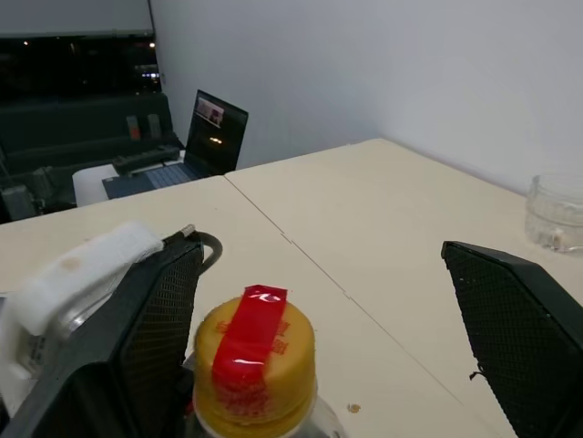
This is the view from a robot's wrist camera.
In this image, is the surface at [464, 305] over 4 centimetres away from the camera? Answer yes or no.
Yes
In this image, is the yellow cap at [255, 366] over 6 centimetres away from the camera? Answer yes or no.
Yes
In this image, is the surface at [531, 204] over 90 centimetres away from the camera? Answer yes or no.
No
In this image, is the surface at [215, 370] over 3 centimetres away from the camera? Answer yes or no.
Yes
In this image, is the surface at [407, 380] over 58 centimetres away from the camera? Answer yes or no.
No
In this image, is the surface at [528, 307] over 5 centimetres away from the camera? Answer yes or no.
Yes
